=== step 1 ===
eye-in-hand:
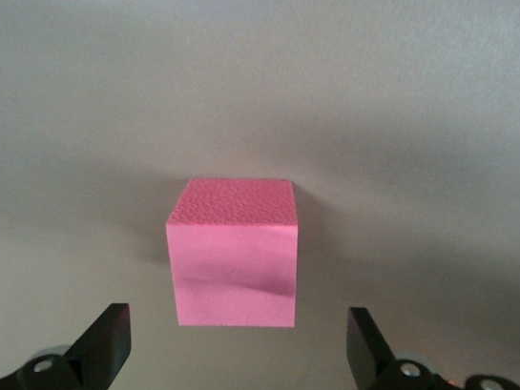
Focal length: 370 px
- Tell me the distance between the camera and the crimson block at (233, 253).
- Approx. 0.172 m.
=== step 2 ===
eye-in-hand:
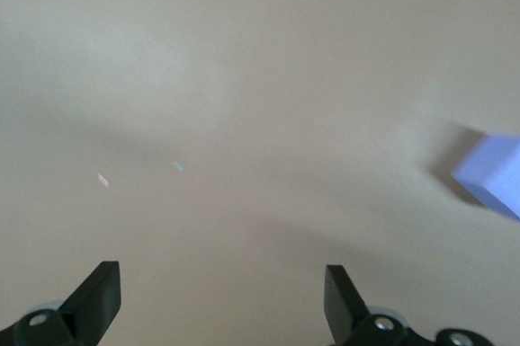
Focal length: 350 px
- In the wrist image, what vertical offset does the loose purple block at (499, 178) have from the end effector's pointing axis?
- Up by 0.022 m.
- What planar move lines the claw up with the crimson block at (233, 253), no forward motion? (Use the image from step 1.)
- Left by 0.003 m, up by 0.030 m.
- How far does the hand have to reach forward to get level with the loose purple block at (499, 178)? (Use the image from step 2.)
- Approx. 0.161 m.
